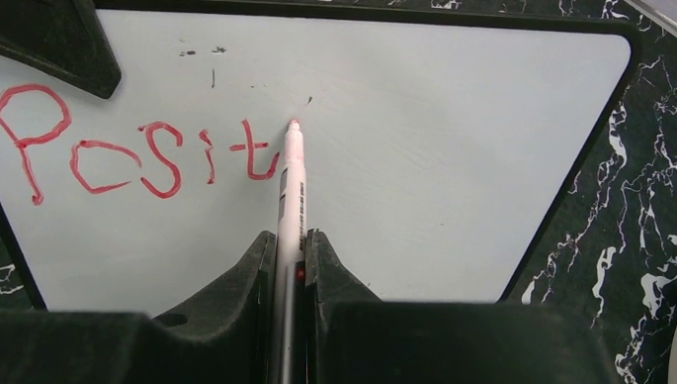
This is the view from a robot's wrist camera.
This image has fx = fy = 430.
Prompt: How far is the surface at (482, 144) from the surface at (84, 108)? Report lengths in centimetres. Number only.
Response: 18

Prompt: Is the surface at (15, 8) or the surface at (408, 229) the nearer one?
Response: surface at (15, 8)

Prompt: Do you think the surface at (84, 108) or the surface at (482, 144) is closer to the camera?
Response: surface at (84, 108)

